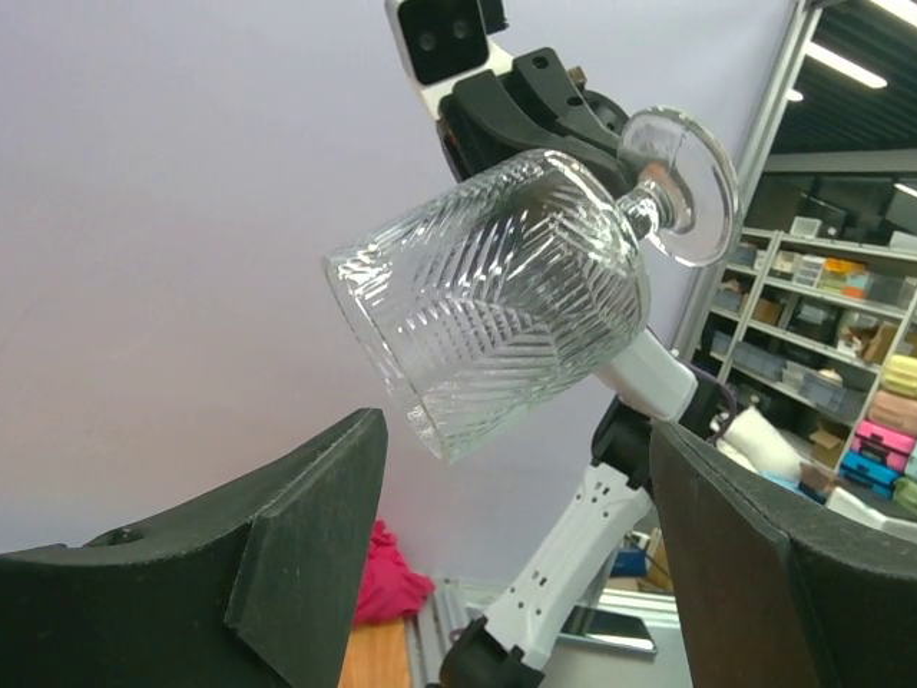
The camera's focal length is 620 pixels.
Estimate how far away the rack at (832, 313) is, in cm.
411.9
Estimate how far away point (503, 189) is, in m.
0.16
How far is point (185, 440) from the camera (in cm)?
75.2
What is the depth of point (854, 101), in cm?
402.6
